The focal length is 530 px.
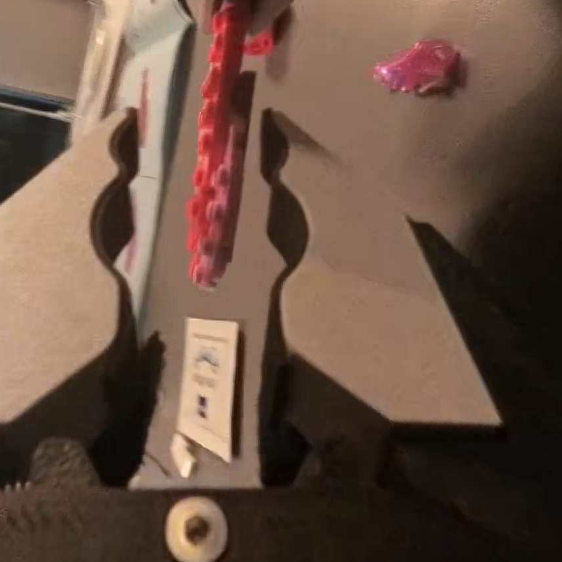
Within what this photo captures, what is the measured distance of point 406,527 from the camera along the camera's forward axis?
5.9 cm

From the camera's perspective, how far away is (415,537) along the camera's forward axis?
0.059 metres

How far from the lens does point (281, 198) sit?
0.337ft

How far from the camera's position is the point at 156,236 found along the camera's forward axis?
0.319m

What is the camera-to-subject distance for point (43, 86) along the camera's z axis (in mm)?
3652

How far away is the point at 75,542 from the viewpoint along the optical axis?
0.053 meters

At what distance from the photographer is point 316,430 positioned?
79mm

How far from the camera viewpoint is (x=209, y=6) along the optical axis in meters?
0.126

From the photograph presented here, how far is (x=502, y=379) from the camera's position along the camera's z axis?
0.255 ft
